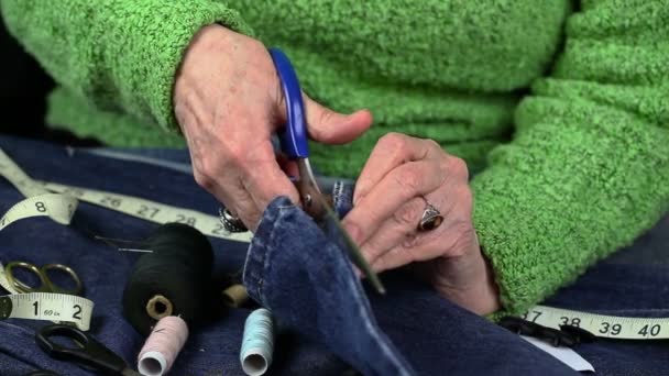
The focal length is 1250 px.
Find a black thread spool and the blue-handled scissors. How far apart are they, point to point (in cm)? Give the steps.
Black thread spool: pixel (170, 277), depth ≈ 79.7 cm
Blue-handled scissors: pixel (300, 156), depth ≈ 77.5 cm
Difference across the image ≈ 11.4 cm
Depth difference = 79.7 - 77.5 = 2.2 cm
Straight-line distance = √(difference across the image² + depth difference²) = √(11.4² + 2.2²) = 11.6 cm
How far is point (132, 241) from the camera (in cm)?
92.3
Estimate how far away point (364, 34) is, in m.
0.94
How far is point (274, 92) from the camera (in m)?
0.78
